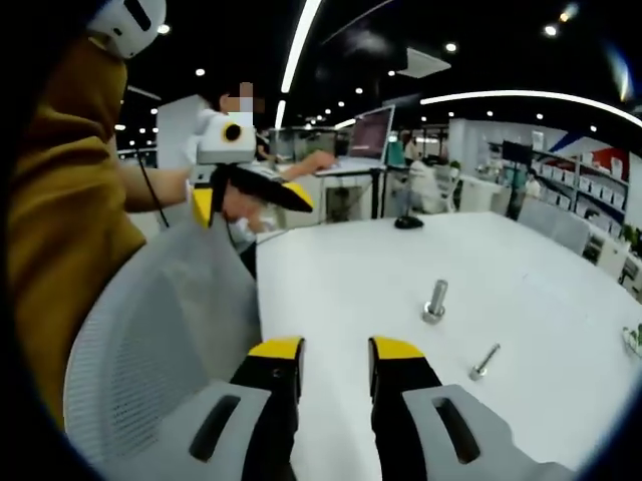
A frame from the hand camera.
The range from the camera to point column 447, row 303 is 31.8 centimetres.
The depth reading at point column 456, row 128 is 345.9 centimetres.
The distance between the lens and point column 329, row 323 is 29.4 centimetres.
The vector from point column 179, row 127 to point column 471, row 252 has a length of 351.9 centimetres.
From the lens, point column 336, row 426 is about 15.3 centimetres away.
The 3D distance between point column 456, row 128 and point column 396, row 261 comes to 470.4 centimetres.
